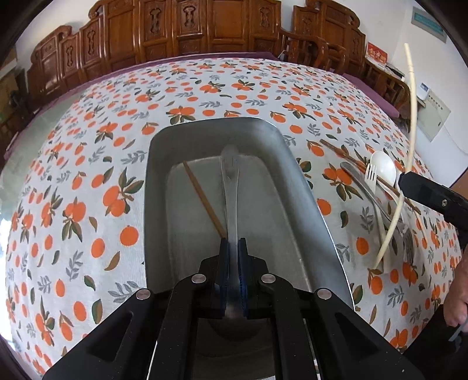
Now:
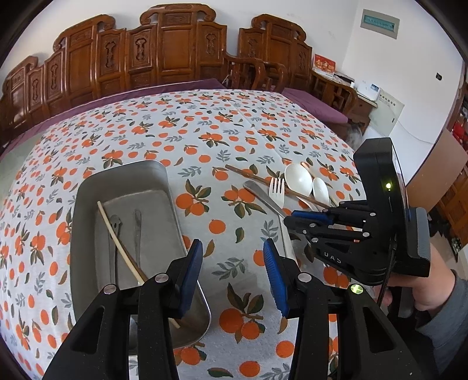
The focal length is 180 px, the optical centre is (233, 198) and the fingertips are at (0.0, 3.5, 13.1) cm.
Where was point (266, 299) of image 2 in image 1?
[364, 289]
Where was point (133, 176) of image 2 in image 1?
[227, 133]
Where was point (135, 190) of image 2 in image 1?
[223, 152]
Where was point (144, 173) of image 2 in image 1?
[243, 131]
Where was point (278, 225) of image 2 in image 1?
[373, 213]
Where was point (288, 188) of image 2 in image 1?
[377, 176]
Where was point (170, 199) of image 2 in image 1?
[273, 166]
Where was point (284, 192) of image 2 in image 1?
[375, 180]
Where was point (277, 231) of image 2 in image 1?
[372, 219]
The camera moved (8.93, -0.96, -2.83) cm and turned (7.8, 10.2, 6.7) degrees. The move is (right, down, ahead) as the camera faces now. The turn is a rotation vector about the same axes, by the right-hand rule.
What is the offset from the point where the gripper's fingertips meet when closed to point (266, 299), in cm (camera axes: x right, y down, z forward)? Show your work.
Match in image 1: (364, 289)
Lens distortion: too large to triangulate
Depth ~ 17.3 cm
Right of the camera ~ 3.5 cm
Down from the camera ~ 11.0 cm
Offset = (right, down, depth) - fingertips = (3.5, 11.0, 17.3) - (0.0, 3.5, 13.1) = (3.5, 7.5, 4.2) cm
Is that point where the fingertips would close? no
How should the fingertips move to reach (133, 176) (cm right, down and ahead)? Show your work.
Match in image 1: (227, 133)
Lens distortion: too large to triangulate
Depth ~ 21.4 cm
Right of the camera ~ -13.5 cm
Down from the camera ~ -3.0 cm
Offset = (right, down, depth) - fingertips = (-13.5, -3.0, 21.4) - (0.0, 3.5, 13.1) = (-13.5, -6.5, 8.3) cm
Is that point where the fingertips would close? no
